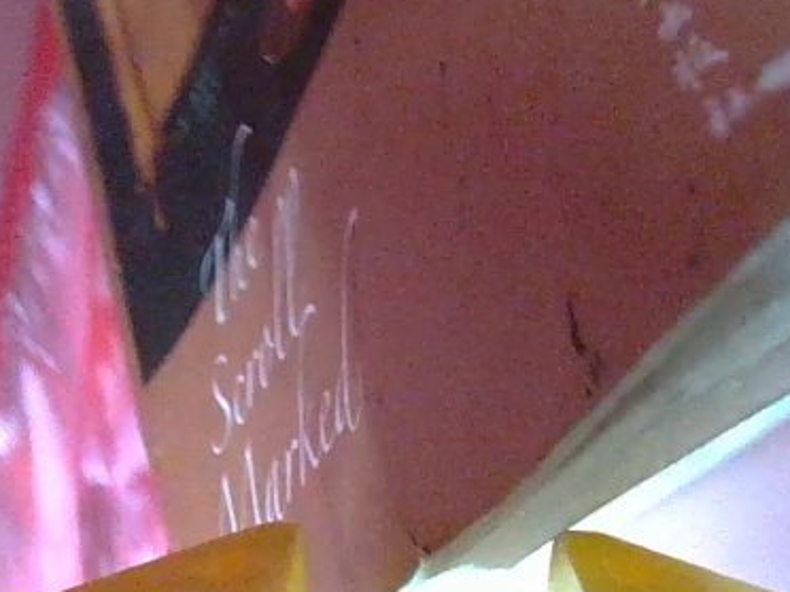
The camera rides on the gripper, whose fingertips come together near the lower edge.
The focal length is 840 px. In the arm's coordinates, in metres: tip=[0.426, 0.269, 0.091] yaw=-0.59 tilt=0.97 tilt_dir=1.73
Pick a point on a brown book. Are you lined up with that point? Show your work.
Brown book: at (481, 58)
Spot straight below the gripper: (442, 566)
Error right in the picture ~ 0.011 m
Error up in the picture ~ 0.057 m
Picture right, in the arm's axes = (cos(yaw), sin(yaw)) = (cos(-0.59), sin(-0.59)) = (0.831, -0.556)
Picture up, in the arm's axes = (-sin(yaw), cos(yaw)) = (0.556, 0.831)
Move = error right * picture right + error up * picture up = 0.011 * (0.831, -0.556) + 0.057 * (0.556, 0.831) = (0.041, 0.041) m
New position = tip + move = (0.426, 0.269) + (0.041, 0.041) = (0.467, 0.310) m
Length of the move = sqrt(0.041**2 + 0.041**2) = 0.058 m
Lined up (within 0.02 m)? 0.058 >= 0.02, so no
